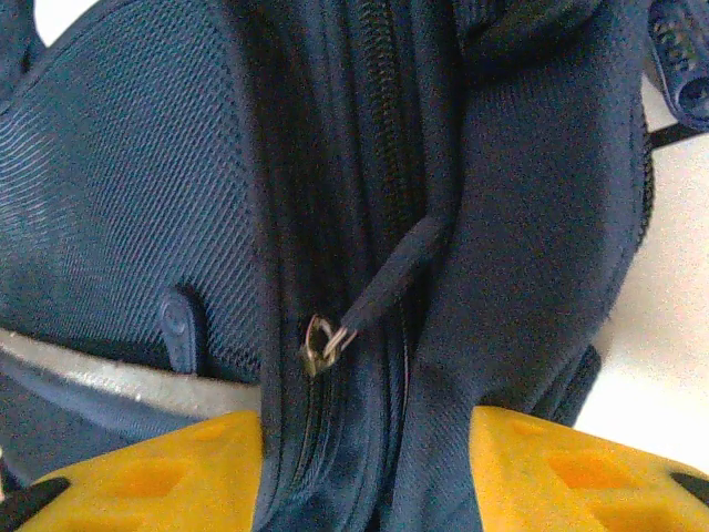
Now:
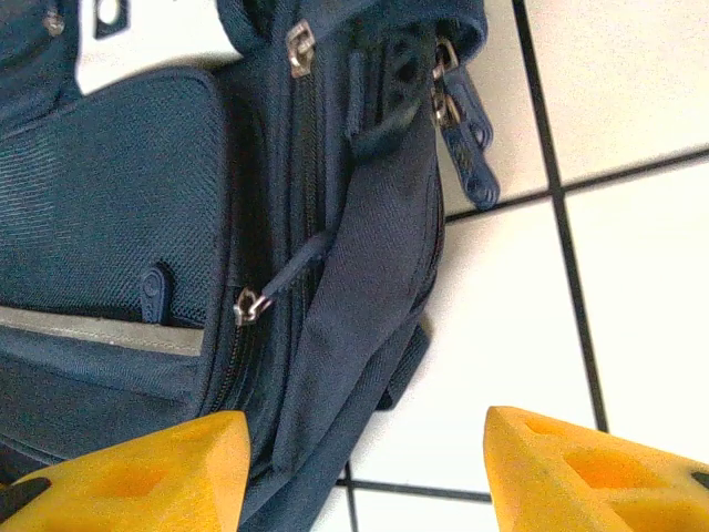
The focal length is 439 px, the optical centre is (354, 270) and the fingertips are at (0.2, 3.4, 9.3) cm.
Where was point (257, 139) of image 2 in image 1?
[294, 72]
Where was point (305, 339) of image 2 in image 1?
[417, 387]
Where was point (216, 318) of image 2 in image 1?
[277, 366]
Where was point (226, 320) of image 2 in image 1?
[292, 369]
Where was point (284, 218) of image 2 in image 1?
[358, 206]
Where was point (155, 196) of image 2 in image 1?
[161, 186]
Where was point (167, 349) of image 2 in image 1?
[212, 413]
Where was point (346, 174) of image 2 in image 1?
[455, 112]
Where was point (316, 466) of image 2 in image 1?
out of view
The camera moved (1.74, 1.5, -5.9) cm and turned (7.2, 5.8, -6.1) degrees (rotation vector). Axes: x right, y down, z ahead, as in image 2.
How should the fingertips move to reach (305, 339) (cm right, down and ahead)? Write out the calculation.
In image 1: (417, 387)
Lens distortion: small
Without the rotation = (417, 387) rotated by (-7.2, -5.8, 6.1) degrees = (358, 451)
Disparity in y = 451 − 339 = 112 px
Pixels from centre = 451 − 270 = 181 px
Depth = (focal length × move down − pixels from centre × move ahead) ÷ disparity = (439 × 1.5 − 181 × (-5.9)) ÷ 112 = (658.5 − (-1067.9)) ÷ 112 = 1726.4 ÷ 112 = 15.4 cm
Right of the camera = (x − centre x) × depth ÷ focal length = (305 − 354) × 15.4 ÷ 439 = -1.7 cm
Down from the camera = (y − centre y) × depth ÷ focal length = (339 − 270) × 15.4 ÷ 439 = 2.4 cm
From the fingertips = (right, down, depth) − fingertips = (-1.7, 2.4, 15.4) − (0.2, 3.4, 9.3) = (-1.9, -1.0, 6.1) cm
Between the fingers? no
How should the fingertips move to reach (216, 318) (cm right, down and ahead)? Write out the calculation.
In image 1: (277, 366)
Lens distortion: small
Without the rotation = (277, 366) rotated by (-7.2, -5.8, 6.1) degrees = (213, 417)
Disparity in y = 417 − 318 = 99 px
Pixels from centre = 417 − 270 = 147 px
Depth = (focal length × move down − pixels from centre × move ahead) ÷ disparity = (439 × 1.5 − 147 × (-5.9)) ÷ 99 = (658.5 − (-867.3)) ÷ 99 = 1525.8 ÷ 99 = 15.4 cm
Right of the camera = (x − centre x) × depth ÷ focal length = (216 − 354) × 15.4 ÷ 439 = -4.8 cm
Down from the camera = (y − centre y) × depth ÷ focal length = (318 − 270) × 15.4 ÷ 439 = 1.7 cm
From the fingertips = (right, down, depth) − fingertips = (-4.8, 1.7, 15.4) − (0.2, 3.4, 9.3) = (-5.0, -1.7, 6.1) cm
Between the fingers? no
